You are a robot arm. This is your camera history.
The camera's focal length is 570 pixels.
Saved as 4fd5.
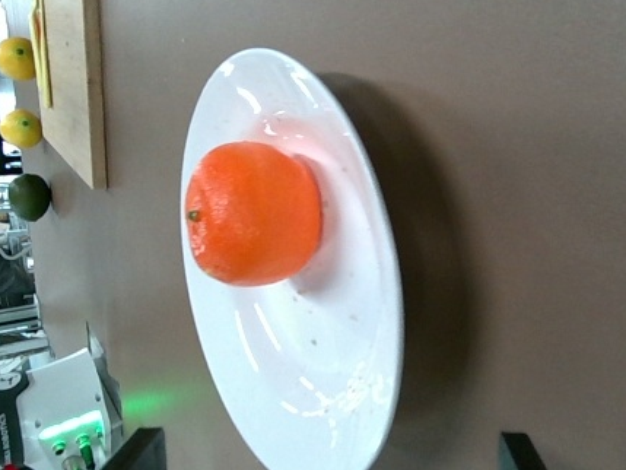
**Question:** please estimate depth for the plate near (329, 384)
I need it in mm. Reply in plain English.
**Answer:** The plate near (329, 384) appears at a camera distance of 304 millimeters.

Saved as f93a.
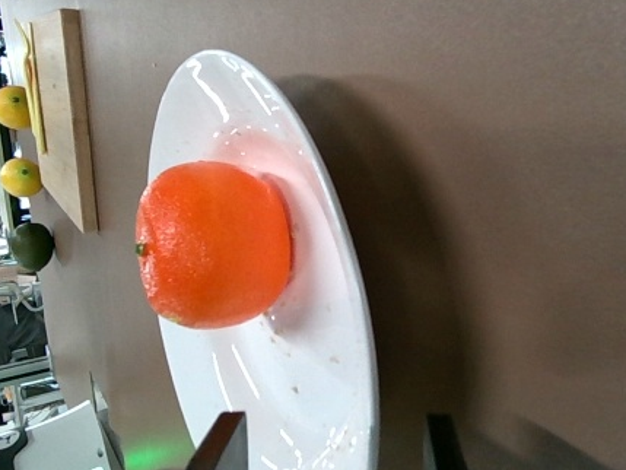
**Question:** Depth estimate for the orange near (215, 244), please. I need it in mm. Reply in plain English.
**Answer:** The depth of the orange near (215, 244) is 226 millimeters.

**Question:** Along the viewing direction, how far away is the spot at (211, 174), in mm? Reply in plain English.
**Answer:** The range from the camera to the spot at (211, 174) is 239 millimeters.

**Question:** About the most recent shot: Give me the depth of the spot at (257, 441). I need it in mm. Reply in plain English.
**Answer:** The camera is separated from the spot at (257, 441) by 296 millimeters.

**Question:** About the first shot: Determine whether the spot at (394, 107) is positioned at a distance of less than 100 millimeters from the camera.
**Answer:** no

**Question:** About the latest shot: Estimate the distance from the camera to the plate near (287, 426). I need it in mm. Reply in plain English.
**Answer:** The z-distance from the camera to the plate near (287, 426) is 280 millimeters.

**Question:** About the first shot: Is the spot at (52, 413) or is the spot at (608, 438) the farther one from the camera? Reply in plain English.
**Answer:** Given the spot at (52, 413) and the spot at (608, 438), the farther one from the lens is the spot at (52, 413).

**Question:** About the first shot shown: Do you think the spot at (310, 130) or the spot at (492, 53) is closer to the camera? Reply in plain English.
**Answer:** Of the spot at (310, 130) and the spot at (492, 53), the camera is closer to the spot at (492, 53).

